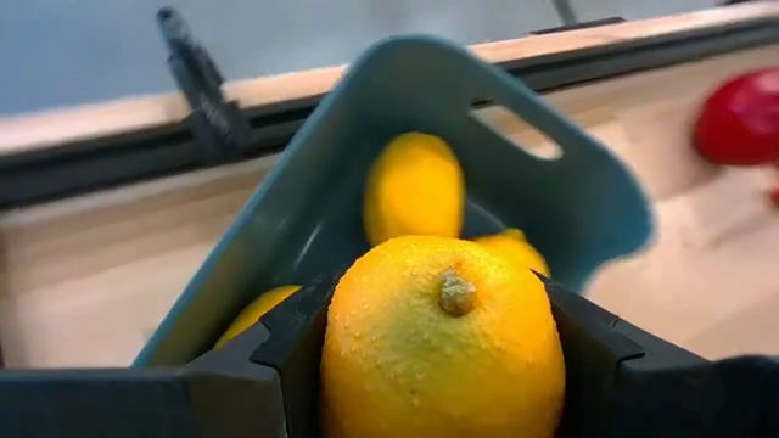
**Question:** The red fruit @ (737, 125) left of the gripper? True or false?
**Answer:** false

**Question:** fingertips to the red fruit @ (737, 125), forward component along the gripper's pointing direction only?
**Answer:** 0.175 m

